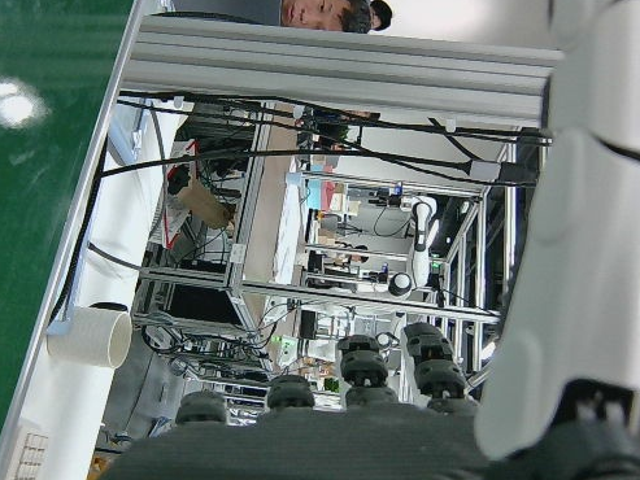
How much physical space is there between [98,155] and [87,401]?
800mm

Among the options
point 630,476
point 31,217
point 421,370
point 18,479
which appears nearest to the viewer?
point 630,476

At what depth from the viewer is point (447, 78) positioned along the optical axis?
50.0 centimetres

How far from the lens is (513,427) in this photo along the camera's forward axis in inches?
3.29

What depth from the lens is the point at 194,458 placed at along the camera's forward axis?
0.311ft

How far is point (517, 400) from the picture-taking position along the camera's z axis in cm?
8.3

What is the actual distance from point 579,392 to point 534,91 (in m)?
0.46

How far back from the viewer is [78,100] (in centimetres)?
30.0

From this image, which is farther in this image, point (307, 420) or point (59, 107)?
point (59, 107)

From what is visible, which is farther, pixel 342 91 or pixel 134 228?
pixel 134 228

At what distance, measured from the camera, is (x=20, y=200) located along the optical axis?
257 millimetres

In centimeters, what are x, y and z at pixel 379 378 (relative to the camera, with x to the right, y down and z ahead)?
(2.2, 5.2, 22.6)

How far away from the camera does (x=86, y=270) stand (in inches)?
37.49

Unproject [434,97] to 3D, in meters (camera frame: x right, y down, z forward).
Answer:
(0.094, -0.117, 0.499)

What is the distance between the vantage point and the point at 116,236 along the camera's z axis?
1057mm

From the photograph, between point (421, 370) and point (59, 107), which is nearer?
point (421, 370)

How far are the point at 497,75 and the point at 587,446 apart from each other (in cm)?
46.7

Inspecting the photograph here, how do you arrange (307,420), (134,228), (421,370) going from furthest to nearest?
1. (134,228)
2. (421,370)
3. (307,420)

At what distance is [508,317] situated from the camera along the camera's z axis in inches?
3.56

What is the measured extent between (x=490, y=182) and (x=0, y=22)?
40.6 centimetres

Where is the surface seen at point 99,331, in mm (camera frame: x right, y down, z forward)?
(-316, 131, 857)

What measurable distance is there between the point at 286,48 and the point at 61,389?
26.19 inches

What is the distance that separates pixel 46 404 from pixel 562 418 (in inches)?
36.35
